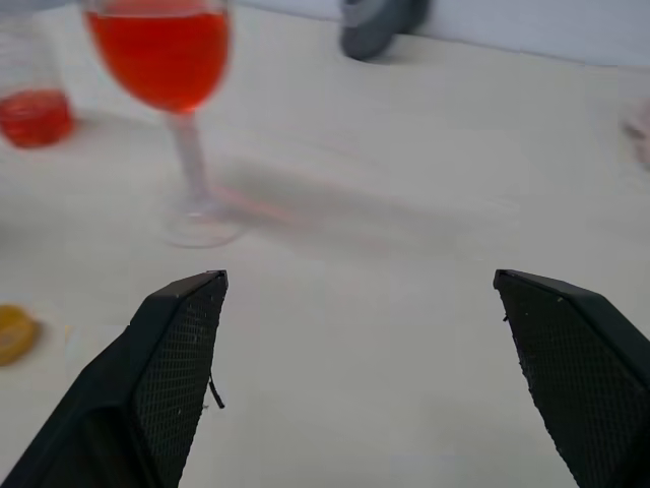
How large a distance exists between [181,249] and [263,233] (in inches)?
2.20

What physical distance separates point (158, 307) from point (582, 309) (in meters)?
0.077

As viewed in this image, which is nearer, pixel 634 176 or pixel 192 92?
pixel 192 92

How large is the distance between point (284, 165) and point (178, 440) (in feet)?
0.937

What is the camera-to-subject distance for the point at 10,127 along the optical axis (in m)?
0.343

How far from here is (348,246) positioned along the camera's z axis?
268 mm

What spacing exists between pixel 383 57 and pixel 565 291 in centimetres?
51.5

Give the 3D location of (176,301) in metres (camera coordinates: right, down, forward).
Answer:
(-0.028, 0.010, 0.074)

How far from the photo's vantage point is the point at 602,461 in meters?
0.065

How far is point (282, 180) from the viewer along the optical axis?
1.053ft

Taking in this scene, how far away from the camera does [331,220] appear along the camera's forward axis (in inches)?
11.35

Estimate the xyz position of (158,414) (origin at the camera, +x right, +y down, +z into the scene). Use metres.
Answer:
(-0.027, 0.027, 0.063)

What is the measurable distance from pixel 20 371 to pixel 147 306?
0.181m

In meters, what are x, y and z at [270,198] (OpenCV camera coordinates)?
(-0.041, -0.037, 0.305)

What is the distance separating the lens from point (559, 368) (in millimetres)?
77

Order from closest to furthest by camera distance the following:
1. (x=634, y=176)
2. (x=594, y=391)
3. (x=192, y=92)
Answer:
(x=594, y=391)
(x=192, y=92)
(x=634, y=176)

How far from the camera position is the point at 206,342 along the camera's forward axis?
0.285 feet

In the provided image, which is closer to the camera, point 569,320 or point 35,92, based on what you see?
point 569,320

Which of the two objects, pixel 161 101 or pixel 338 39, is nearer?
pixel 161 101

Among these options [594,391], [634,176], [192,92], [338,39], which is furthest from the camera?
[338,39]

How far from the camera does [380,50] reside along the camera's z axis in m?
0.511

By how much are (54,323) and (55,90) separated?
9.93 inches

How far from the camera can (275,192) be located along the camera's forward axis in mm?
310
